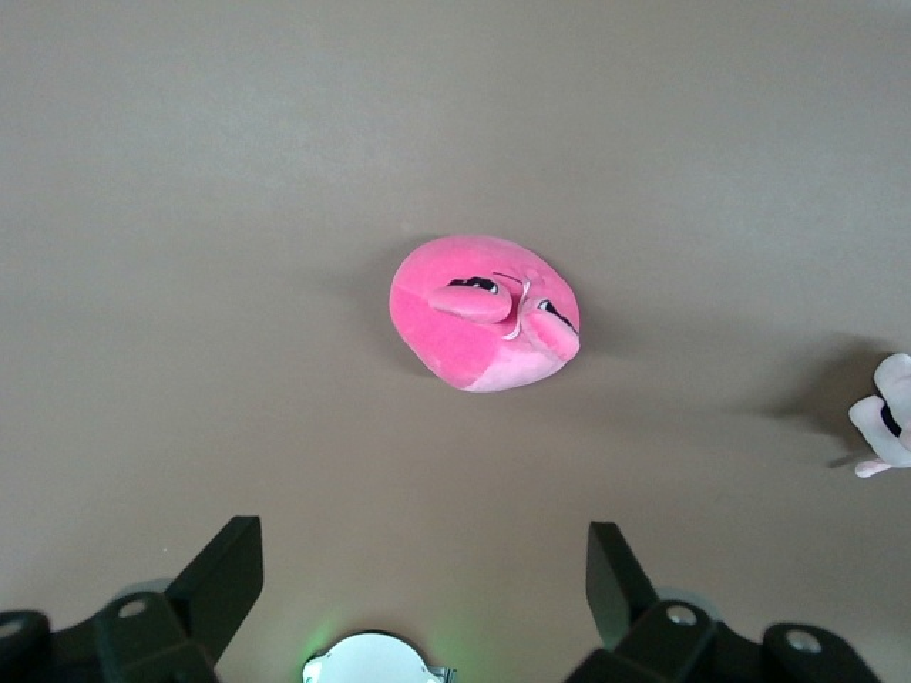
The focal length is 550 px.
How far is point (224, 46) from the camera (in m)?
0.562
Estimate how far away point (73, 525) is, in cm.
69.0
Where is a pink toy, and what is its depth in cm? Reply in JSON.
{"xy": [488, 316], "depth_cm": 42.3}
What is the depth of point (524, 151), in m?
0.579
